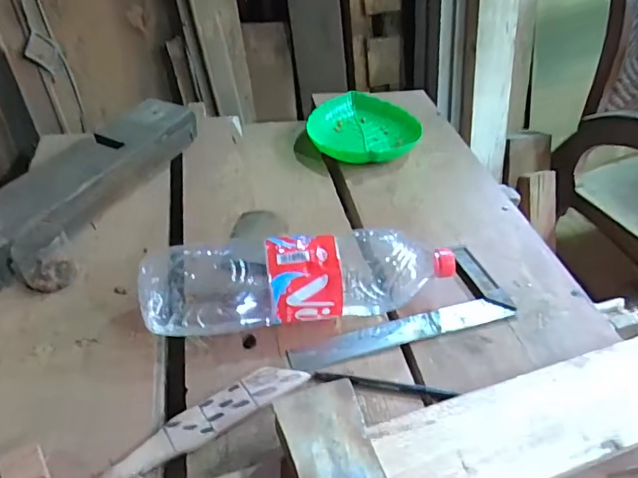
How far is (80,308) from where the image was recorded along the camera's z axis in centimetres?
52.7

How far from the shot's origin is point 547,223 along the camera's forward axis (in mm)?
1219

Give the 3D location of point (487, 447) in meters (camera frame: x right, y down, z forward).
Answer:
(0.136, 0.168, 0.398)

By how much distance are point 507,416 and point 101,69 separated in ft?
2.681

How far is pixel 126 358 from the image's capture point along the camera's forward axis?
1.577 ft

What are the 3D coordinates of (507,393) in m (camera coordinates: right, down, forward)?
(0.167, 0.137, 0.440)

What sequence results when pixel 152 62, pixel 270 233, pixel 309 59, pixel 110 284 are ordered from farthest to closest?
pixel 309 59
pixel 152 62
pixel 270 233
pixel 110 284

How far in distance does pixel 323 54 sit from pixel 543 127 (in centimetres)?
78.6

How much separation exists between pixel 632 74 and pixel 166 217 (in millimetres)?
1184

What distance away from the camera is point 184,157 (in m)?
0.757

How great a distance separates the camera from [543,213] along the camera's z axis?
1200mm

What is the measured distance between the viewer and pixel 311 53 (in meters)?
1.063

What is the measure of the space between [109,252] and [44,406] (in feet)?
0.664

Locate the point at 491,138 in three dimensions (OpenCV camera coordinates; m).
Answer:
(0.394, -0.231, 1.133)

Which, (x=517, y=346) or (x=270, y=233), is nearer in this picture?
(x=517, y=346)

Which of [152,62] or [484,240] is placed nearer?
[484,240]

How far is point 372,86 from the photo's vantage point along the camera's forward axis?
3.688 ft

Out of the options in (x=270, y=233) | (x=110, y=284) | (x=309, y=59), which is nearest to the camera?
(x=110, y=284)

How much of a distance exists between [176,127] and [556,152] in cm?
96.3

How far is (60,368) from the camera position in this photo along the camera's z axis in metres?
0.467

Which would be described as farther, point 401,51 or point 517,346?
point 401,51

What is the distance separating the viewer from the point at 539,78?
1.437 meters

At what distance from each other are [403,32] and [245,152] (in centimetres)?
52.3
